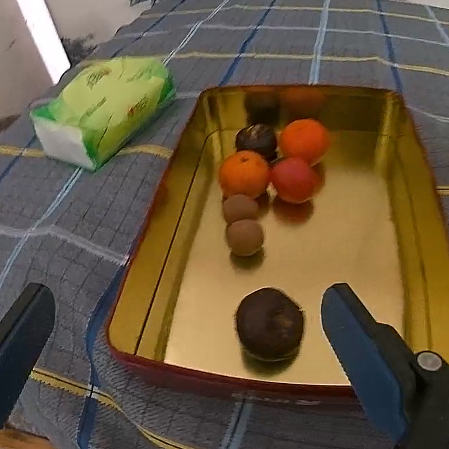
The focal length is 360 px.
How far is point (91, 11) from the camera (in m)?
0.929
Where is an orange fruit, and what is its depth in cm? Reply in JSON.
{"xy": [243, 172], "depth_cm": 25.4}
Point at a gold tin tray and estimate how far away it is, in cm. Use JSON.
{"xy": [373, 230], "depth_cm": 22.8}
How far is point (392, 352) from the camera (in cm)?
7.0
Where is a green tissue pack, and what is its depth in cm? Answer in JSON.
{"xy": [114, 96], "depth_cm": 33.5}
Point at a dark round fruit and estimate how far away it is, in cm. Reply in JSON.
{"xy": [269, 320], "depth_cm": 17.2}
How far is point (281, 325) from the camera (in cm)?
17.1
